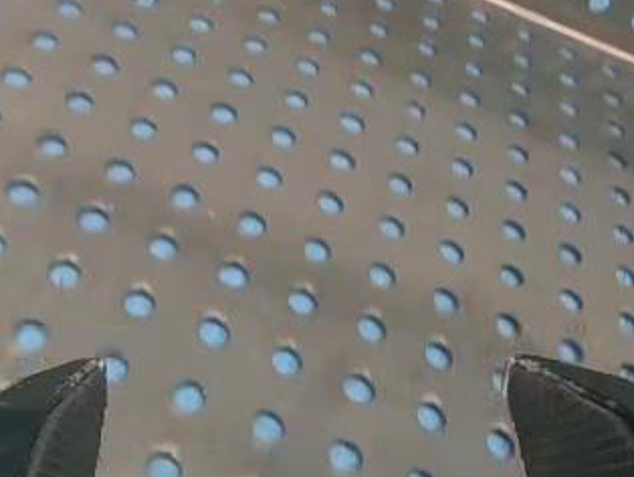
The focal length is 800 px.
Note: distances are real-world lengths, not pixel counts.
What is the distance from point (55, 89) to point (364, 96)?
0.302ft

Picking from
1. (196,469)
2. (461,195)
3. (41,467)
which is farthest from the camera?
(461,195)

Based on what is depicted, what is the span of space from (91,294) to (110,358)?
0.052ft

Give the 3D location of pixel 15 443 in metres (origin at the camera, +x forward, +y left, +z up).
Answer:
(0.072, 0.029, -0.019)

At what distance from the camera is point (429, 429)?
0.176 metres

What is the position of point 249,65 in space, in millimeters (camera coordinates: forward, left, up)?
(232, 20, 50)

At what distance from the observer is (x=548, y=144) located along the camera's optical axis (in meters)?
0.262

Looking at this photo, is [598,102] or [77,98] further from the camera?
[598,102]

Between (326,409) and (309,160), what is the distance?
0.075 m

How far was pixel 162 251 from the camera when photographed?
183 mm

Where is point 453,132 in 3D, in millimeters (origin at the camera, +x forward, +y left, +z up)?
(248, -40, 32)

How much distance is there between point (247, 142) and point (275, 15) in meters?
0.059

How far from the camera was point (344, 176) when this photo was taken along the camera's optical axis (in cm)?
21.8

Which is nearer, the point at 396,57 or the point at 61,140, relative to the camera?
the point at 61,140

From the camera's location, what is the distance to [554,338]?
211 mm

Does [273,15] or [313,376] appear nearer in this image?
[313,376]

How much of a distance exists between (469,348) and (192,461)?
0.257 ft

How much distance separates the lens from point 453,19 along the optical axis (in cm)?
28.4

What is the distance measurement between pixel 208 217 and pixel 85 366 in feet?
0.317

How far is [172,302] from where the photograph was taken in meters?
0.172

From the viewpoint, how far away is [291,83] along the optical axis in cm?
23.4

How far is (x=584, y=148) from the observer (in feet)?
0.880

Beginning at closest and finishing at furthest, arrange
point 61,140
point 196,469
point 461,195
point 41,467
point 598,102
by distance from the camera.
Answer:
point 41,467
point 196,469
point 61,140
point 461,195
point 598,102
